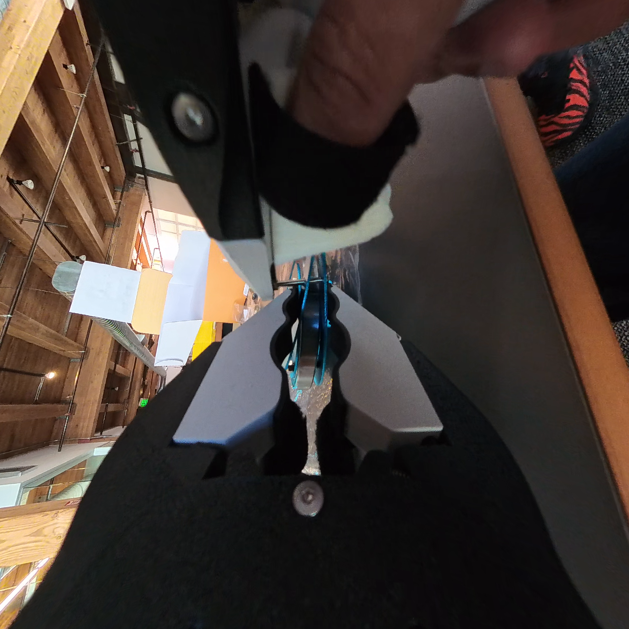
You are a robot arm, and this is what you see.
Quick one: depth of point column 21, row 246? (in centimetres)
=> Around 392.7 cm
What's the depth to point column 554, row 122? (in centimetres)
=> Around 67.5 cm
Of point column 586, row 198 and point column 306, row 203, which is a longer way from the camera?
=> Point column 586, row 198
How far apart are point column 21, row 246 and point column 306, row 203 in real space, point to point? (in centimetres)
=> Around 591.2 cm
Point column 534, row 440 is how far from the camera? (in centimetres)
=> Around 7.7 cm
